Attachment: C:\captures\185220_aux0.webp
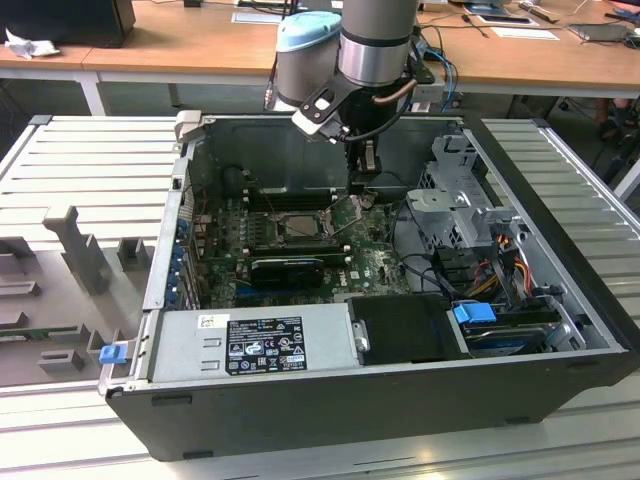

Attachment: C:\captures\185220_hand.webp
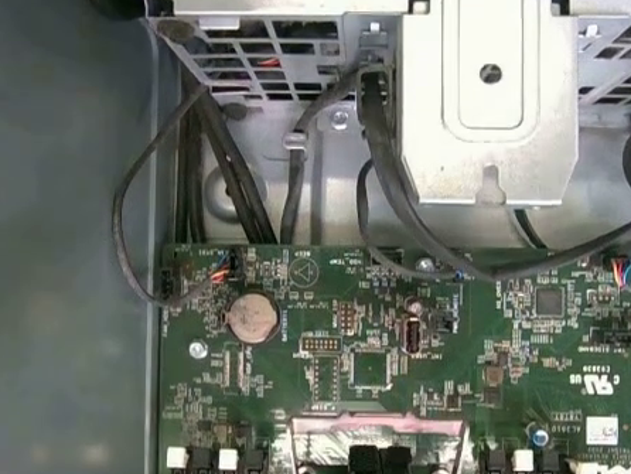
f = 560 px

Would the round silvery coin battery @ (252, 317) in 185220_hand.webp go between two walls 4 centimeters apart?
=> yes
